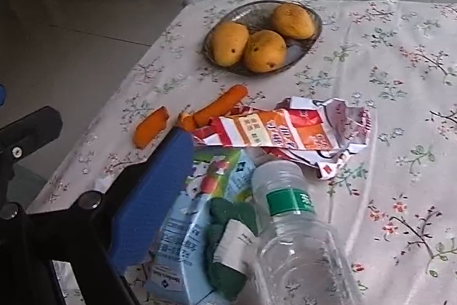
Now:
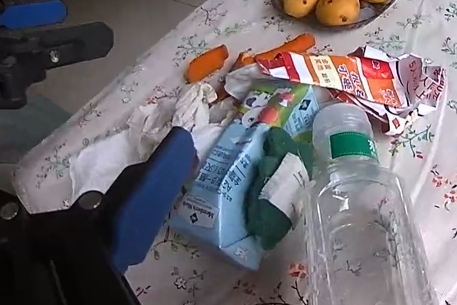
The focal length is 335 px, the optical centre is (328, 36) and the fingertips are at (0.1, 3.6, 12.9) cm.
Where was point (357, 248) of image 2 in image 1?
[311, 285]
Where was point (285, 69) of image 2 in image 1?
[218, 136]
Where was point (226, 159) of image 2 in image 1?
[180, 230]
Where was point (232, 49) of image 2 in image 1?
[171, 109]
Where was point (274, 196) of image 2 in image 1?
[225, 258]
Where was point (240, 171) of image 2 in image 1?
[194, 239]
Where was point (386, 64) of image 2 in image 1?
[313, 111]
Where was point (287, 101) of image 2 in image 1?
[223, 169]
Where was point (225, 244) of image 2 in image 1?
[195, 302]
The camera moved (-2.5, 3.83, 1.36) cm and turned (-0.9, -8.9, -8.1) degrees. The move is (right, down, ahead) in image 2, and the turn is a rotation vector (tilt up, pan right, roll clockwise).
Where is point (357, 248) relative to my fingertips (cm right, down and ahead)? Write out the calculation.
In image 1: (311, 285)
Lens distortion: too large to triangulate
Depth ~ 17.3 cm
Right of the camera ~ 1.8 cm
Down from the camera ~ 12.8 cm
Offset = (right, down, depth) - fingertips = (1.8, 12.8, 17.3) - (0.1, 3.6, 12.9) = (1.7, 9.2, 4.4) cm
If I closed now, would that point be between the fingertips? no
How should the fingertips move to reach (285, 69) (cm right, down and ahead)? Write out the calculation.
In image 1: (218, 136)
Lens distortion: too large to triangulate
Depth ~ 23.4 cm
Right of the camera = (x - centre x) * depth / focal length = (285 - 328) * 23.4 / 335 = -3.0 cm
Down from the camera = (y - centre y) * depth / focal length = (69 - 36) * 23.4 / 335 = 2.3 cm
Offset = (right, down, depth) - fingertips = (-3.0, 2.3, 23.4) - (0.1, 3.6, 12.9) = (-3.1, -1.3, 10.5) cm
If I closed now, would that point be between the fingertips? no
